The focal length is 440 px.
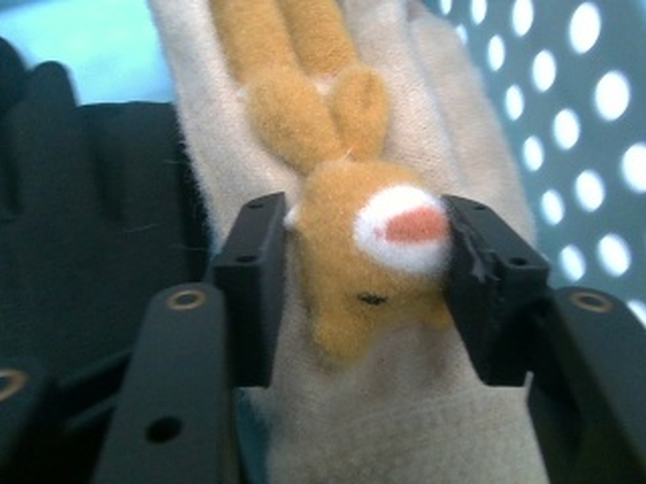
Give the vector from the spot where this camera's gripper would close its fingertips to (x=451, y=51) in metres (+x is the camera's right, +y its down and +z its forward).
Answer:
(0.028, -0.048, 0.012)

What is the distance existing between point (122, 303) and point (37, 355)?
0.95 inches

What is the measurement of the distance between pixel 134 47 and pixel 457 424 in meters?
0.16

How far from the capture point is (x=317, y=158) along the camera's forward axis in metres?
0.10

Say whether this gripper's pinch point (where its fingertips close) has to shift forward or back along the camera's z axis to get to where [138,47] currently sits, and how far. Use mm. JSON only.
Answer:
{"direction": "forward", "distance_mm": 49}

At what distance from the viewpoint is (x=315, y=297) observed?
0.09 m

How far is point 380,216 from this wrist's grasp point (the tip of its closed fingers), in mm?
17

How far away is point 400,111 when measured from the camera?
10.8 cm

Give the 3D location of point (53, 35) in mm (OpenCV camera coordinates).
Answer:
(-96, -74, 158)

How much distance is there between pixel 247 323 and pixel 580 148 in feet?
0.26

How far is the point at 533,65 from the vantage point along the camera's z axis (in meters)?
0.10

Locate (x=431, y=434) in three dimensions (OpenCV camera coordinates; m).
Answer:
(0.022, 0.039, 0.087)

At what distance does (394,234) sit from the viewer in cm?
9.0

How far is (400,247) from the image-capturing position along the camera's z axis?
0.09 metres

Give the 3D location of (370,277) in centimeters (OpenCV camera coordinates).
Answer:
(1.0, 0.7, 9.0)

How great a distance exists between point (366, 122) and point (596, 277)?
6.5cm

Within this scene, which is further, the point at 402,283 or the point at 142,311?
the point at 142,311

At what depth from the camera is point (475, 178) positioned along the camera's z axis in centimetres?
10.9

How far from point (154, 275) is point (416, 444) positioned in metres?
0.08

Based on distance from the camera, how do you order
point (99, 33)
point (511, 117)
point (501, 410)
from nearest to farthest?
point (501, 410) < point (511, 117) < point (99, 33)

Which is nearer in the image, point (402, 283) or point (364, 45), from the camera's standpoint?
point (402, 283)

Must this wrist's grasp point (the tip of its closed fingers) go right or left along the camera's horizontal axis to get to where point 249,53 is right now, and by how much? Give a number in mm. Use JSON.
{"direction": "left", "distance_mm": 26}

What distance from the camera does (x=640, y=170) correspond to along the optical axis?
8.1 centimetres

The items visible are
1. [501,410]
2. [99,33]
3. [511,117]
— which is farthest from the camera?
[99,33]

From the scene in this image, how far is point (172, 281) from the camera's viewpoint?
0.12 m

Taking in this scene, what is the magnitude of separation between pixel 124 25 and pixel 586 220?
0.16 metres
